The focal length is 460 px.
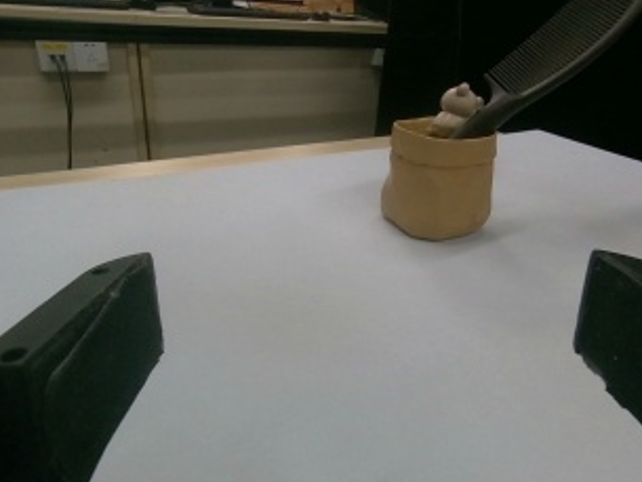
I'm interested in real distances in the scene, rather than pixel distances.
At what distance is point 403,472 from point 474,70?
140.1 centimetres

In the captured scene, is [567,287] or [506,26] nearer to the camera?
[567,287]

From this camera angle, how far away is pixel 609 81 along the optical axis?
3.234 feet

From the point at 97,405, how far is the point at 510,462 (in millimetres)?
168

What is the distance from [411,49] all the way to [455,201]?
4.061ft

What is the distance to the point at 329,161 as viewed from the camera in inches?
19.28

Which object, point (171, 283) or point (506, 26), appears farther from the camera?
point (506, 26)

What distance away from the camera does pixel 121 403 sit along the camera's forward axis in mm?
79

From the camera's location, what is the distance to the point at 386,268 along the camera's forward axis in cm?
30.4

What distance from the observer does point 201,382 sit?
206 mm

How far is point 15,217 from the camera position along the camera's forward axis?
0.325 m

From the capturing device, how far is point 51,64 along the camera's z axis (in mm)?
1234

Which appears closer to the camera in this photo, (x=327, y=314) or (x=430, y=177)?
(x=327, y=314)

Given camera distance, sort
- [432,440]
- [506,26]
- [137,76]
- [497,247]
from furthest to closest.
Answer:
1. [137,76]
2. [506,26]
3. [497,247]
4. [432,440]

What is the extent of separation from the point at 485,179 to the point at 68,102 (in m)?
1.334

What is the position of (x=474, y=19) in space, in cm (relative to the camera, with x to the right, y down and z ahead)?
(44.8, -64.5, 132.6)

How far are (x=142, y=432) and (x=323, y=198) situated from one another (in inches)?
10.03

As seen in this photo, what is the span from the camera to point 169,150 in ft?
5.013

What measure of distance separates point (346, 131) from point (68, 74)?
993 millimetres

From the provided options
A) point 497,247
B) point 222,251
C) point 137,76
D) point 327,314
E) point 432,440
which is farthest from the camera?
point 137,76

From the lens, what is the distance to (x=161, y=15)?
1.228 meters

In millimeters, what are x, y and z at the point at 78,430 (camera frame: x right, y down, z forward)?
(-35, 28, 66)

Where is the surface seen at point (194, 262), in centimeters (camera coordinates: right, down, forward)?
(-8.1, 1.4, 29.3)
